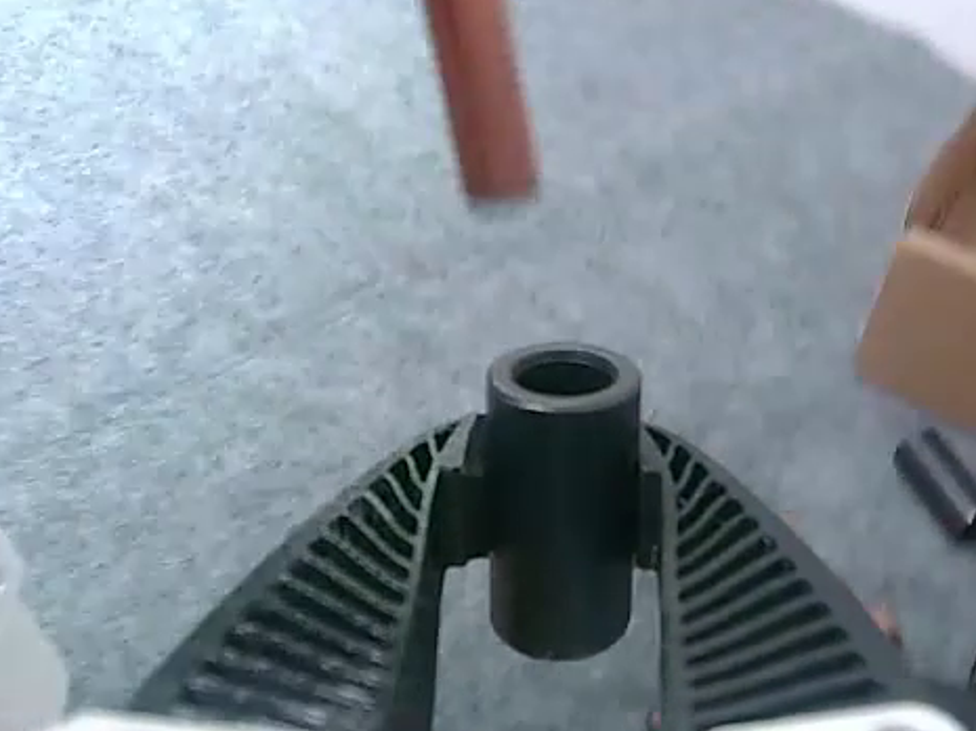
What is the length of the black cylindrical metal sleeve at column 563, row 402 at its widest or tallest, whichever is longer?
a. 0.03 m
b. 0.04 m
b
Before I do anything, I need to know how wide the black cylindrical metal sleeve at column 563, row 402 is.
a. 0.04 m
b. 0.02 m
b
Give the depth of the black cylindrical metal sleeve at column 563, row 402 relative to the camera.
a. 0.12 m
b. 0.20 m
a
